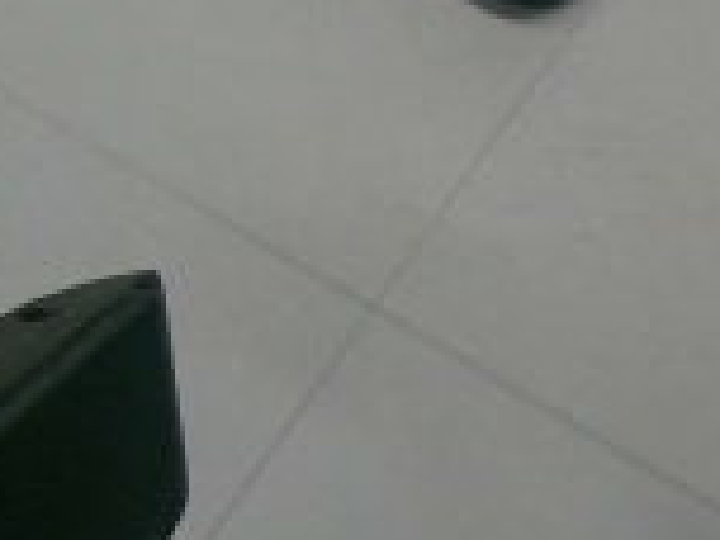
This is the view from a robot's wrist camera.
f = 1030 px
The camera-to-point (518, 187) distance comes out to 187mm.
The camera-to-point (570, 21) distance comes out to 198mm.
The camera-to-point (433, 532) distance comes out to 168mm.
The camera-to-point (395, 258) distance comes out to 189mm.
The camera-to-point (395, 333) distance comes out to 183mm.
